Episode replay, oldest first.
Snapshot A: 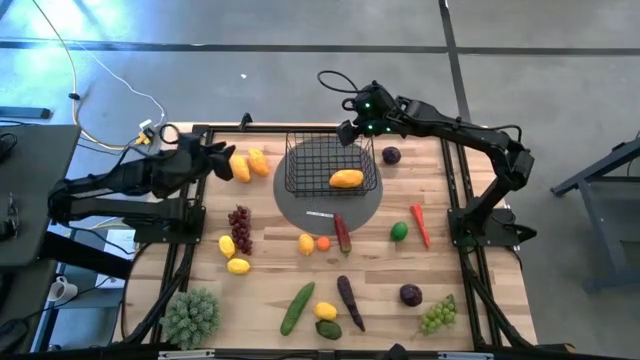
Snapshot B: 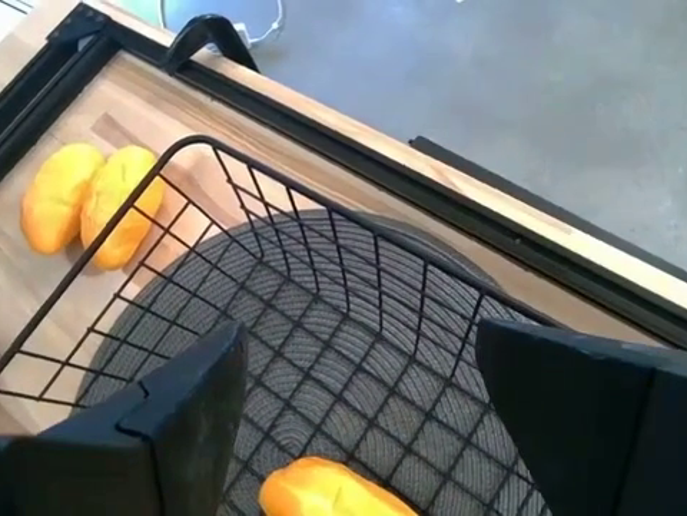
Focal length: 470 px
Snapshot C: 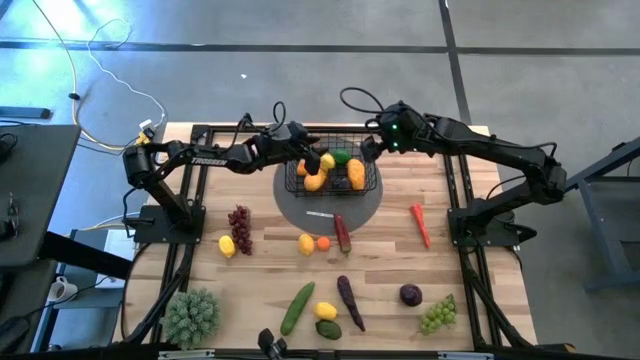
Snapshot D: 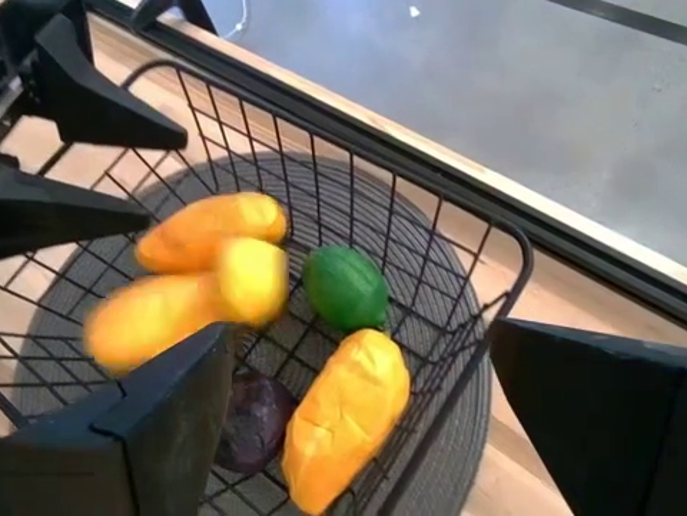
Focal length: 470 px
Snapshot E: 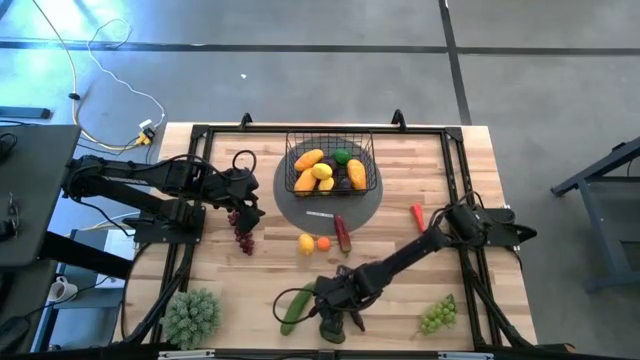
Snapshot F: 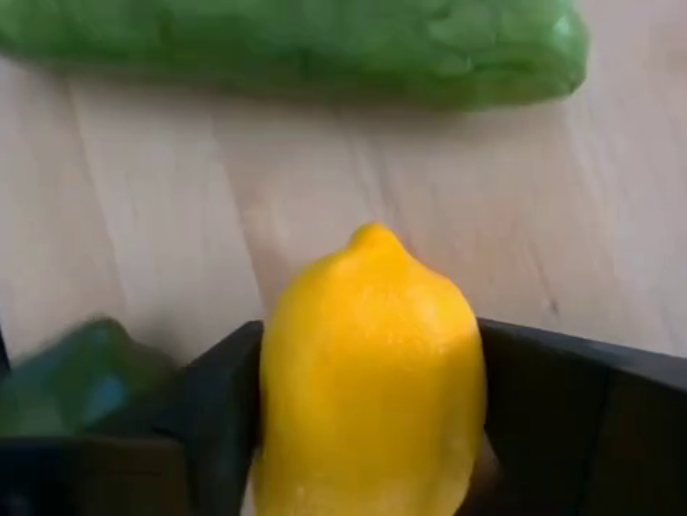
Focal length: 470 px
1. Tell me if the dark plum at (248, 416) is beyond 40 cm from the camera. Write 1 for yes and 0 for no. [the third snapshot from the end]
0
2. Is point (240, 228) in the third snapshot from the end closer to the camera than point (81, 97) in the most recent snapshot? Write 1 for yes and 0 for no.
0
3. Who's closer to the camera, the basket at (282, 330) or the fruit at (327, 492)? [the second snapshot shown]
fruit
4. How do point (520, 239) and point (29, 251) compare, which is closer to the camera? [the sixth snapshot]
point (520, 239)
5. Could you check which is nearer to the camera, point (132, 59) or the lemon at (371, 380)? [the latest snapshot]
lemon at (371, 380)
